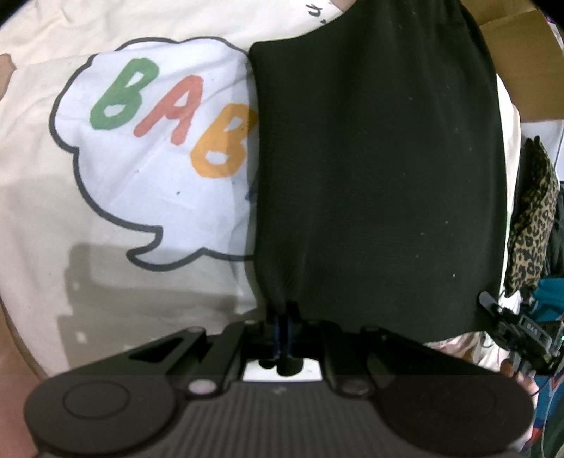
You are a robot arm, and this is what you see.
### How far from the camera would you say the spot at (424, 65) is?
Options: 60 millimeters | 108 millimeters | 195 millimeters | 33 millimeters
195 millimeters

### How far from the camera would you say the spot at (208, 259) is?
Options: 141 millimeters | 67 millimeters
141 millimeters

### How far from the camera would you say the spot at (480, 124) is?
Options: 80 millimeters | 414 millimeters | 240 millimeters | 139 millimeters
240 millimeters

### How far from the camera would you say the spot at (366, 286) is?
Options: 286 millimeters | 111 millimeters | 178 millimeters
178 millimeters

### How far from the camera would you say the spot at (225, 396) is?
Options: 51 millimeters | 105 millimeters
51 millimeters

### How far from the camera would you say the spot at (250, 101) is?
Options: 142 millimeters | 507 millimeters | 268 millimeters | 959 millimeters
142 millimeters

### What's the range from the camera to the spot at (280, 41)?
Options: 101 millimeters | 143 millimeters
143 millimeters

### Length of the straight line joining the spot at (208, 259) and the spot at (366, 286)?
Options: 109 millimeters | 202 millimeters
109 millimeters

